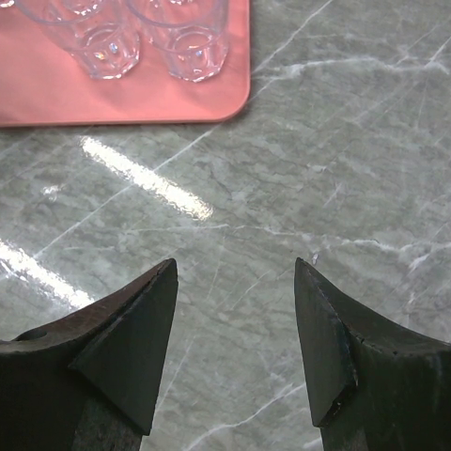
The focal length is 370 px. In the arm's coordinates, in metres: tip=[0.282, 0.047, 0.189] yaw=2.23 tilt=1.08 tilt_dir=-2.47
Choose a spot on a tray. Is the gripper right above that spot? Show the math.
Tray: at (5, 77)
Where the gripper would land: (249, 286)
Offset right in the image ≈ -0.245 m
Offset up in the image ≈ 0.206 m
Image right, in the arm's axes = (cos(yaw), sin(yaw)) = (cos(2.23), sin(2.23)) = (-0.612, 0.790)
Image up, in the arm's axes = (-sin(yaw), cos(yaw)) = (-0.790, -0.612)
Move = offset right * image right + offset up * image up = -0.245 * (-0.612, 0.790) + 0.206 * (-0.790, -0.612) = (-0.013, -0.320) m
Target = tip + move = (0.282, 0.047) + (-0.013, -0.320) = (0.269, -0.273) m
Length of the move = sqrt((-0.013)^2 + (-0.320)^2) = 0.320 m
Lined up (within 0.02 m)? 0.320 >= 0.02, so no
